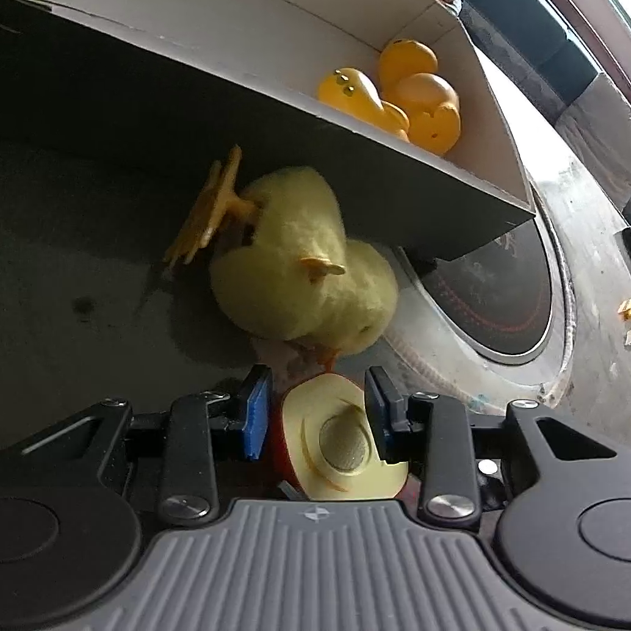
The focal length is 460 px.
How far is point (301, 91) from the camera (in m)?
0.260
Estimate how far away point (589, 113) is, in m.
1.714
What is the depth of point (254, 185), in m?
0.161
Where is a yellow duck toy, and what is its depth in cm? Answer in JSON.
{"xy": [290, 276], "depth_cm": 14.8}
